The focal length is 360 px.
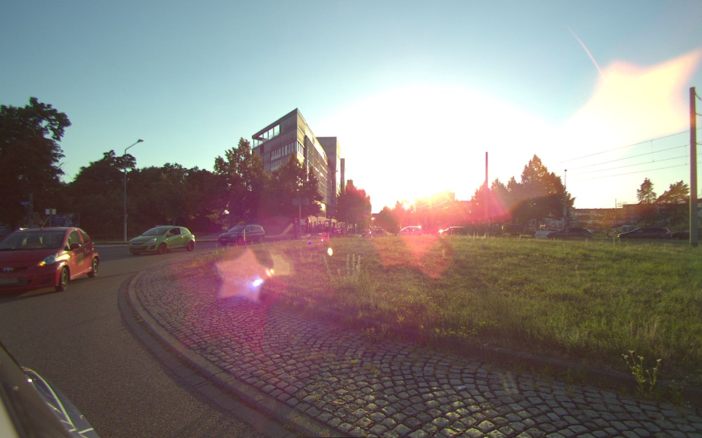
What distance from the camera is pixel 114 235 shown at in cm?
5091

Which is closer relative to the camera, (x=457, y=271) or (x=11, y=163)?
(x=457, y=271)

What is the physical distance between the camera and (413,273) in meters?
8.82

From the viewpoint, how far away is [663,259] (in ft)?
33.0

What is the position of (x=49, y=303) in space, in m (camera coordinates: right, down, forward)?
(-5.63, 1.60, 6.94)

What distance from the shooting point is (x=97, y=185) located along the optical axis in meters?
58.8

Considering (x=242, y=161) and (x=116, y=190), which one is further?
(x=116, y=190)

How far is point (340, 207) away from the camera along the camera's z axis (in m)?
79.8

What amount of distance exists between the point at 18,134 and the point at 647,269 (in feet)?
175

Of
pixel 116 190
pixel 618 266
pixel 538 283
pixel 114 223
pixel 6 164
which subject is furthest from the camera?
pixel 116 190

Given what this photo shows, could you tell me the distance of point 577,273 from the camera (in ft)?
27.1

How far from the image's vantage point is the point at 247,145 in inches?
1969

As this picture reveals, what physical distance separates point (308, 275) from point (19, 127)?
4772cm

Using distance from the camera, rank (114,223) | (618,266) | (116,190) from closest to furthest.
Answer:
(618,266), (114,223), (116,190)

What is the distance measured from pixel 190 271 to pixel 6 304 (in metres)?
4.46

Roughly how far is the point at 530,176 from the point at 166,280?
7269cm

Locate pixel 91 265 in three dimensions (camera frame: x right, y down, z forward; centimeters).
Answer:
(-716, 130, 1028)

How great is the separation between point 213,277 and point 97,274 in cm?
424

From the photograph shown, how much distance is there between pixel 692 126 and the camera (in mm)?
19554

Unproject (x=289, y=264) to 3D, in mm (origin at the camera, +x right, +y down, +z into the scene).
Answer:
(-1727, 1382, 11214)

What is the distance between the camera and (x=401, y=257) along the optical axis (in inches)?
481

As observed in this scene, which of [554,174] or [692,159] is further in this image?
[554,174]

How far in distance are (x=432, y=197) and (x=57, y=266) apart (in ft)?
173
